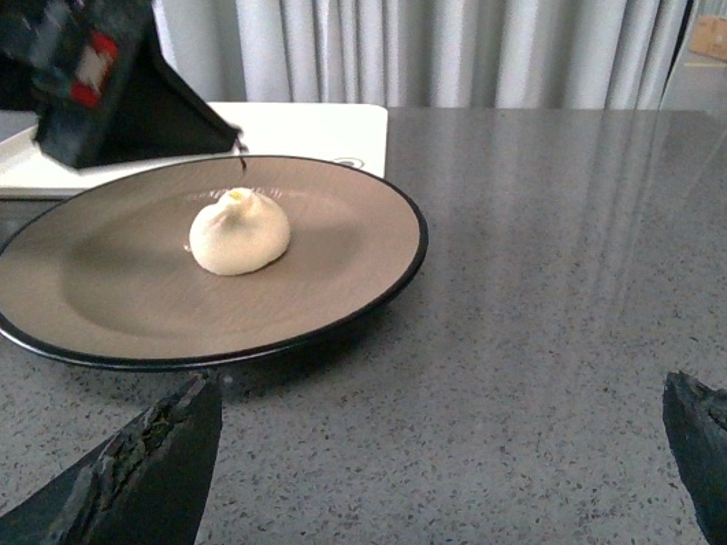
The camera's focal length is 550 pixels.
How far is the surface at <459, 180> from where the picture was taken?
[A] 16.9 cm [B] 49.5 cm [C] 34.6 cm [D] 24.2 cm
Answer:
B
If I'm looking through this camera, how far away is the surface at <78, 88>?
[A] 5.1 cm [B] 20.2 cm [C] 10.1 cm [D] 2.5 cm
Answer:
B
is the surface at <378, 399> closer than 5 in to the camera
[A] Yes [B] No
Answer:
B
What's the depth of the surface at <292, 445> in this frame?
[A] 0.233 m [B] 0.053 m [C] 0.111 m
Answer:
A
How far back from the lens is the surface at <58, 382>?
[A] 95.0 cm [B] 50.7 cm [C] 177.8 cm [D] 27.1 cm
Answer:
D
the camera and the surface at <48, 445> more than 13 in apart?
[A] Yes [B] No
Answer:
B
